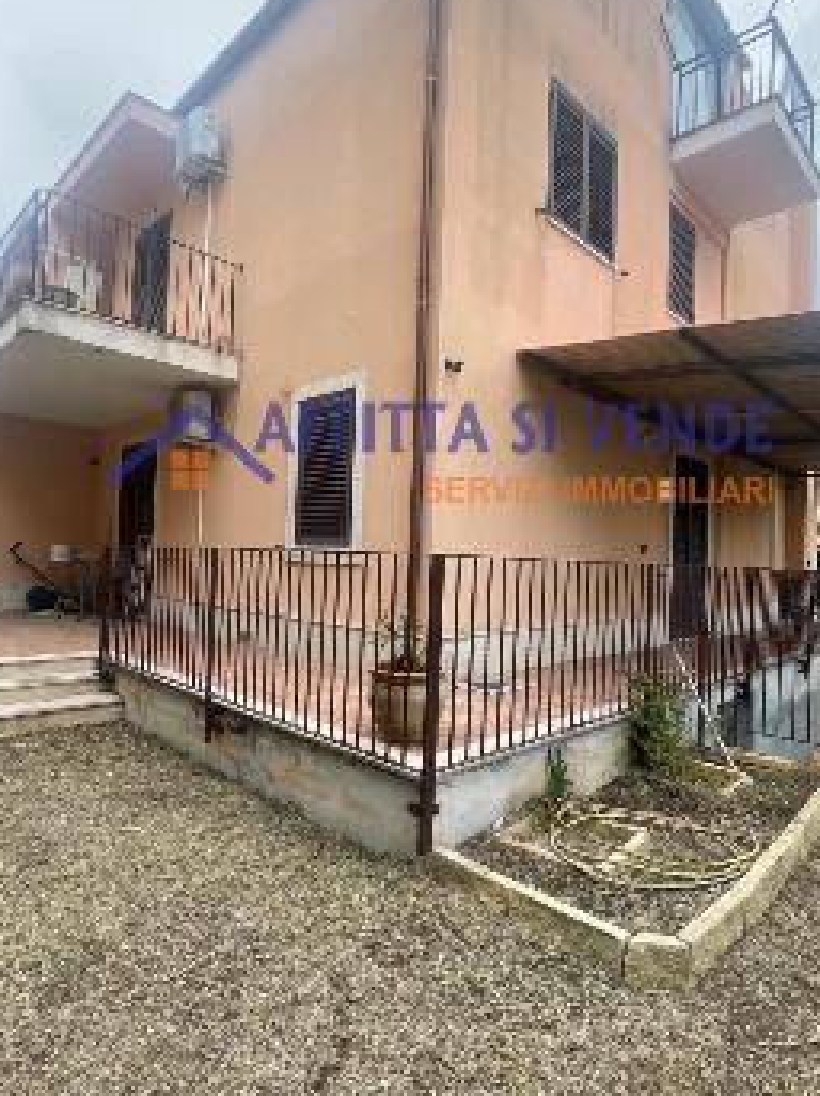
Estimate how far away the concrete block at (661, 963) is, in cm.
292.8
